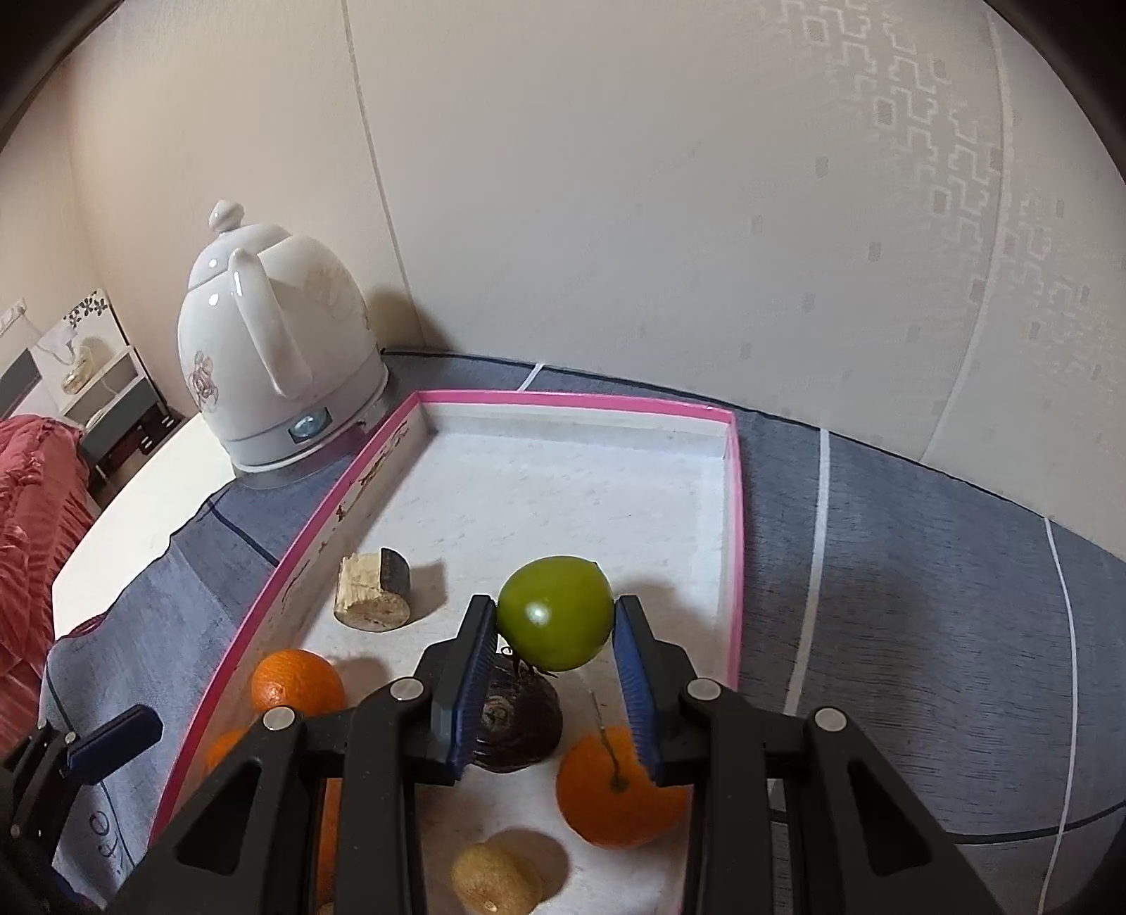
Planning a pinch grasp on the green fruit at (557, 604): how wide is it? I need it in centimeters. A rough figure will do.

3 cm.

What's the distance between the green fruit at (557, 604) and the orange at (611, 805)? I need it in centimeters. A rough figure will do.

6 cm.

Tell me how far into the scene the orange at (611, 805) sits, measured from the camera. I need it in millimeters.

92 mm.

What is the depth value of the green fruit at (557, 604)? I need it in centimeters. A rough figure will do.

10 cm.

